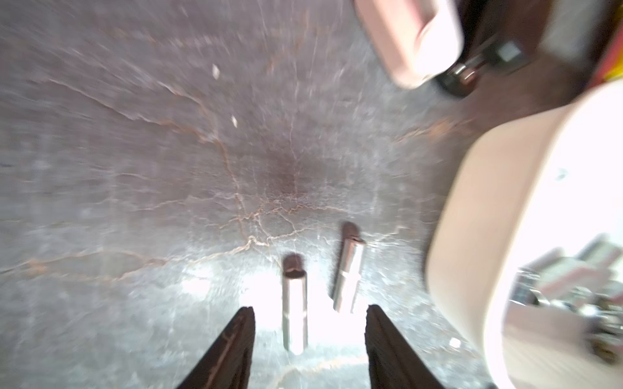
How far ahead along the tool axis is the loose socket @ 294,303 from the TCP? 33 mm
Which way is the loose socket @ 294,303 from the fingertips, left or right, and how far? 9 mm to the left
